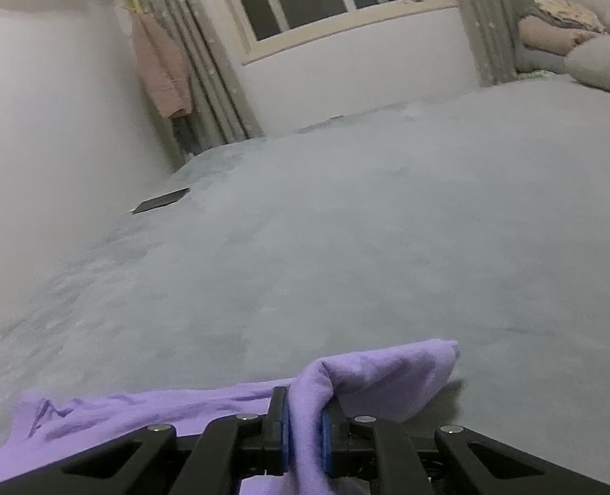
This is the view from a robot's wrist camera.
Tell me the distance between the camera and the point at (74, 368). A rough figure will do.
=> It's roughly 38 cm from the lens.
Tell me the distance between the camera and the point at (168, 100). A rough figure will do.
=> It's roughly 208 cm from the lens.
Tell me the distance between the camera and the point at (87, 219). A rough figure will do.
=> It's roughly 168 cm from the lens.
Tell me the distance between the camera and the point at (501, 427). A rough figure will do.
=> It's roughly 17 cm from the lens.
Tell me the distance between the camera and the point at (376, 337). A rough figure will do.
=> It's roughly 27 cm from the lens.
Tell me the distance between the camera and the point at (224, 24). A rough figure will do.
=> It's roughly 226 cm from the lens.
